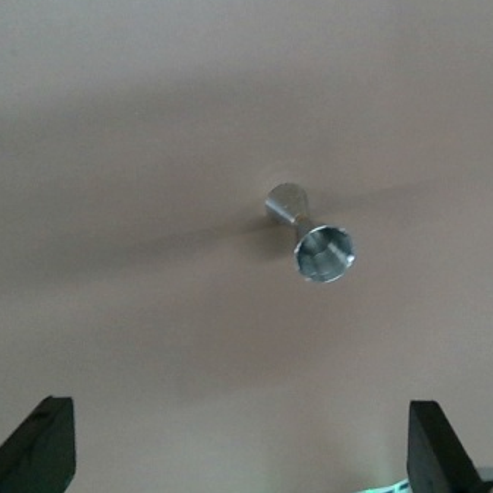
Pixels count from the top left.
Measured only along the gripper's pointing direction, how far away from the fingertips is the metal jigger at (325, 255)? Use centimeters. -> About 29.7 centimeters
Would the tool's pointing direction hit within 1.9 centimeters of the metal jigger at (325, 255)? -> Nope
